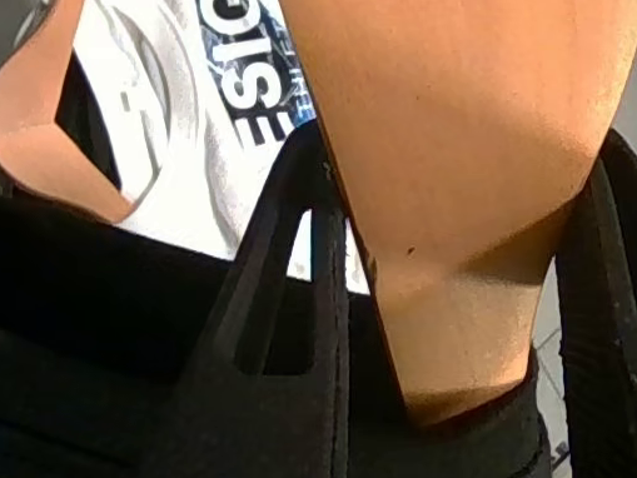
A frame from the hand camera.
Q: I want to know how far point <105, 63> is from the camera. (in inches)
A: 22.9 inches.
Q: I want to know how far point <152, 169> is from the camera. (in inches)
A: 23.3 inches.
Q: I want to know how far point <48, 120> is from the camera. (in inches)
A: 20.7 inches.
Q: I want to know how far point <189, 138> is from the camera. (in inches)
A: 23.7 inches.
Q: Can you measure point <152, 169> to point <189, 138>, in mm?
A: 36 millimeters.
